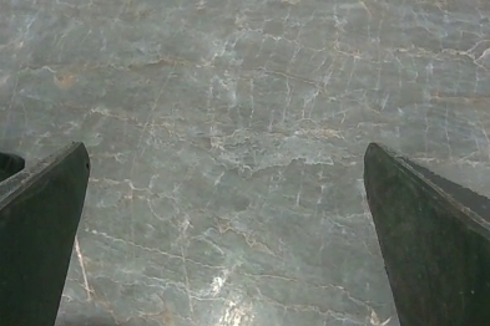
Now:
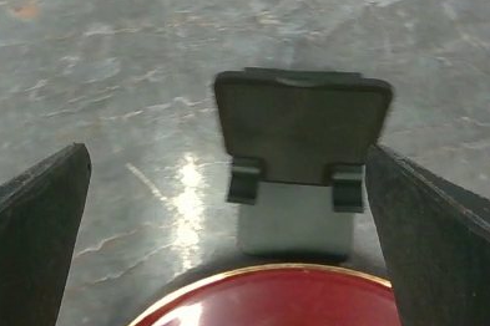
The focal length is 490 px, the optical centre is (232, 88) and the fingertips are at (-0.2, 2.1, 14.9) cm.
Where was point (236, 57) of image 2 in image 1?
[181, 164]
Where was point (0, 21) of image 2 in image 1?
[45, 83]
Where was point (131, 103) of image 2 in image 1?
[95, 171]
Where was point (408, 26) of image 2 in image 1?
[321, 187]
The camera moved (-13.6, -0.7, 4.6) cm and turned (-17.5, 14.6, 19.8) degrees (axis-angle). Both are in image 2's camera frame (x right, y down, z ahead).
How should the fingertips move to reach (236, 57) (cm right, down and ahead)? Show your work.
In image 1: (181, 164)
Lens distortion: small
Without the rotation = (181, 164) rotated by (17.5, -14.6, -19.8) degrees = (55, 51)
Parallax in x = 55 - 236 = -181 px
Pixels from centre = 55 - 232 = -177 px
Depth = (focal length × move right - pixels from centre × move ahead) / parallax = (490 × (-13.6) - (-177) × 4.6) / (-181) = (-6664 - (-814.2)) / (-181) = -5849.8 / (-181) = 32.3 cm
Right of the camera = (x - centre x) × depth / focal length = (236 - 232) × 32.3 / 490 = 0.3 cm
Down from the camera = (y - centre y) × depth / focal length = (57 - 88) × 32.3 / 490 = -2.0 cm
Offset = (right, down, depth) - fingertips = (0.3, -2.0, 32.3) - (-0.2, 2.1, 14.9) = (0.5, -4.1, 17.4) cm
Between the fingers? no
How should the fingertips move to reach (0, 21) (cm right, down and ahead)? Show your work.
In image 1: (45, 83)
Lens distortion: small
Without the rotation = (45, 83) rotated by (17.5, -14.6, -19.8) degrees = (-142, 20)
Parallax in x = -142 - 0 = -142 px
Pixels from centre = -142 - 232 = -374 px
Depth = (focal length × move right - pixels from centre × move ahead) / parallax = (490 × (-13.6) - (-374) × 4.6) / (-142) = (-6664 - (-1720.4)) / (-142) = -4943.6 / (-142) = 34.8 cm
Right of the camera = (x - centre x) × depth / focal length = (0 - 232) × 34.8 / 490 = -16.5 cm
Down from the camera = (y - centre y) × depth / focal length = (21 - 88) × 34.8 / 490 = -4.8 cm
Offset = (right, down, depth) - fingertips = (-16.5, -4.8, 34.8) - (-0.2, 2.1, 14.9) = (-16.3, -6.9, 19.9) cm
Between the fingers? no
